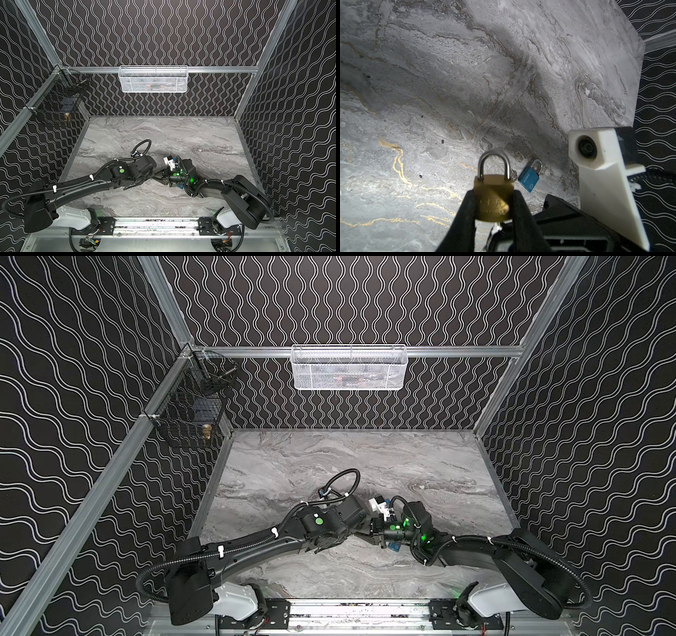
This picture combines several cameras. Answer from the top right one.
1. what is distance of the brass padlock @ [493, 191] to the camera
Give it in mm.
85 millimeters
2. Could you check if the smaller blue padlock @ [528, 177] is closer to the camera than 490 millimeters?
yes
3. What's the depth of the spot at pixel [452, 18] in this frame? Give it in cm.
21 centimeters
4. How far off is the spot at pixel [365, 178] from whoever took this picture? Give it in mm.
164 millimeters
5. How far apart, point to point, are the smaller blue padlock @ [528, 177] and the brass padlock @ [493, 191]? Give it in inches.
9 inches
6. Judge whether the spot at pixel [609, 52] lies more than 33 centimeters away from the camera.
yes
